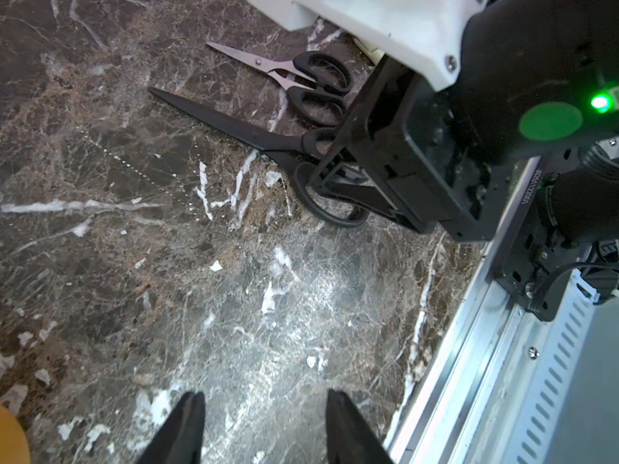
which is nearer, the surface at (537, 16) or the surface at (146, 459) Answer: the surface at (146, 459)
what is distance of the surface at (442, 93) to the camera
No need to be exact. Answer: ~123 mm
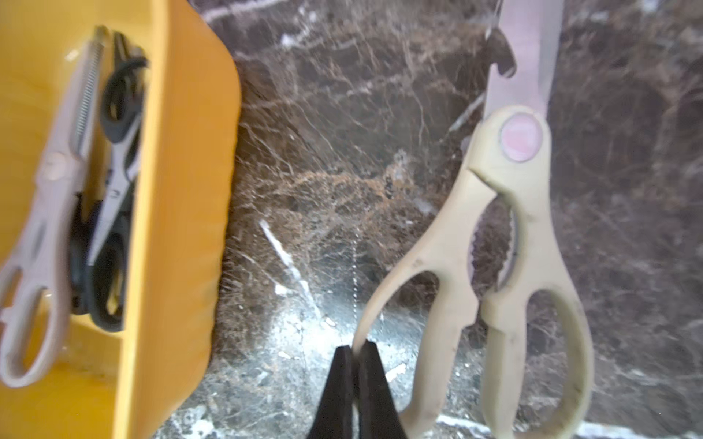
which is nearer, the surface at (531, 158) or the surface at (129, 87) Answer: the surface at (531, 158)
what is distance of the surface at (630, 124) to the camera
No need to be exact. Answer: ~118 mm
